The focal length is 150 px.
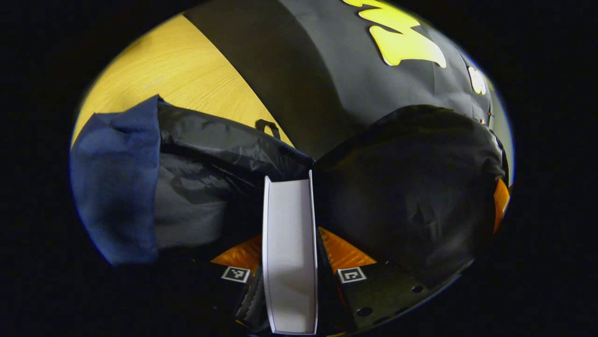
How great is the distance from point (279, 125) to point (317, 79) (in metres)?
0.181

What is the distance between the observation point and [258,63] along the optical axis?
23.6 centimetres

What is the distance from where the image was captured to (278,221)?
4.34 inches

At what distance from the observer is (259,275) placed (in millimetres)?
74

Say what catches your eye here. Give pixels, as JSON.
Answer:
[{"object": "open schoolbag", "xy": [117, 178]}, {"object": "bag", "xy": [410, 187]}, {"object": "book", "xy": [289, 220]}]

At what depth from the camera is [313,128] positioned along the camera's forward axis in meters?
0.398

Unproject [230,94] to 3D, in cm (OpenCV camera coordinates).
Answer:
(-13.3, -17.0, 23.6)

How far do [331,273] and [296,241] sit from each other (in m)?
0.038

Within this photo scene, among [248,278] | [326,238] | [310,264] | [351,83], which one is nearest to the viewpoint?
[248,278]

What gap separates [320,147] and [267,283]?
1.366ft

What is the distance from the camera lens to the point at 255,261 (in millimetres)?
86

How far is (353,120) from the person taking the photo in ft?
1.187

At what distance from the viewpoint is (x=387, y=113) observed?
0.328 metres

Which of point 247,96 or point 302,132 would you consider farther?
point 302,132

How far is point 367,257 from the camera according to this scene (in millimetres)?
82

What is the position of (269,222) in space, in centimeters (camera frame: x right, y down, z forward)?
(-2.3, 4.6, 11.0)

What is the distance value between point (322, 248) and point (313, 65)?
0.350 metres

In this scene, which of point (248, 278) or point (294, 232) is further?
point (294, 232)
